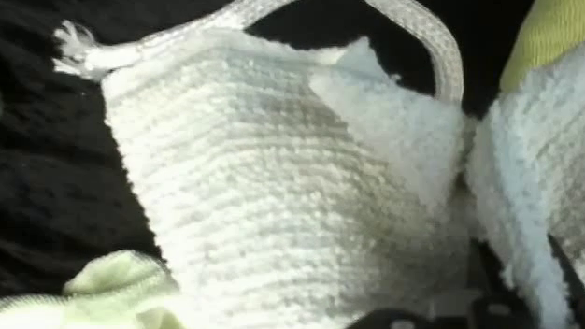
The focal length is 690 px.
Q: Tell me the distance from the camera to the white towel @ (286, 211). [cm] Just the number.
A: 17.5
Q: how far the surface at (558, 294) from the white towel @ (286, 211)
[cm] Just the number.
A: 7.2
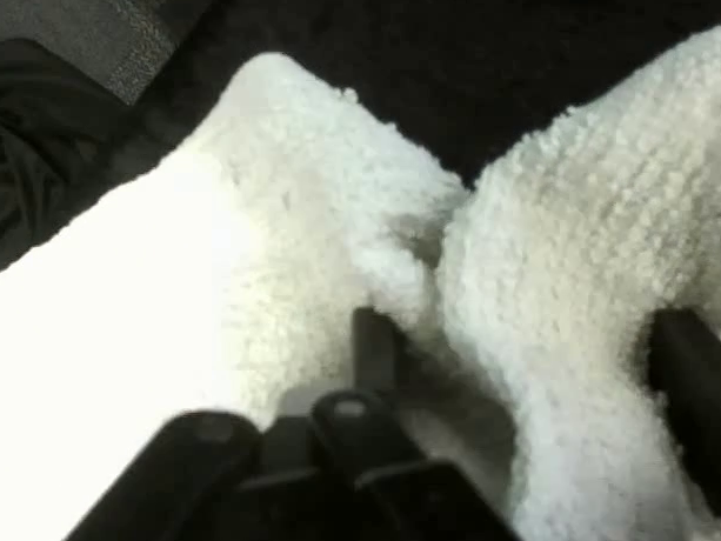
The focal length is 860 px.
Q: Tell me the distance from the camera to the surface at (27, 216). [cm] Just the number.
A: 112.9
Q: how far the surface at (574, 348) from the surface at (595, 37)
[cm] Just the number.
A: 6.3
